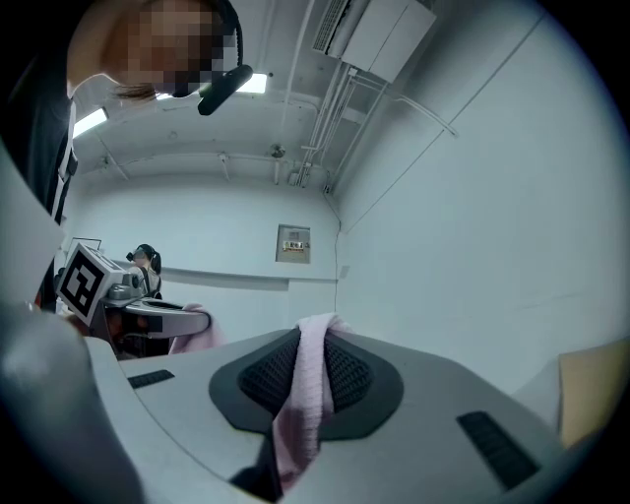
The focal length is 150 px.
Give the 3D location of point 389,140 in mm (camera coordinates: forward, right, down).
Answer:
(1225, 816, -1218)

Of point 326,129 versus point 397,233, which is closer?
point 397,233

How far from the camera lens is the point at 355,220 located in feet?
6.263

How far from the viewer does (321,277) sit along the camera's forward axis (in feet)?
6.577

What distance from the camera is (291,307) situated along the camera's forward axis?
1816mm

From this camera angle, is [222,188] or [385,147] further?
[222,188]

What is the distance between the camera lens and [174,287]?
152.5 cm

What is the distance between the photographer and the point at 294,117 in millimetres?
1416

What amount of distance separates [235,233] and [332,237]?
137.8 centimetres

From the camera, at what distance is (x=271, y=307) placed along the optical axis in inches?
71.24

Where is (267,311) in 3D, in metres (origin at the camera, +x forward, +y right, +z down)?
(1.782, -0.563, 0.707)

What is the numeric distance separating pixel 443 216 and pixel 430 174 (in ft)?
1.125

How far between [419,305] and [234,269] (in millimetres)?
1937

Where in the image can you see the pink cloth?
(306, 395)

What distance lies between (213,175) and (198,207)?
629mm

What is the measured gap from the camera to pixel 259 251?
1877 millimetres

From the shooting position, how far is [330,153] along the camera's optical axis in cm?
189.8

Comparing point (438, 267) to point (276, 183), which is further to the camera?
point (276, 183)
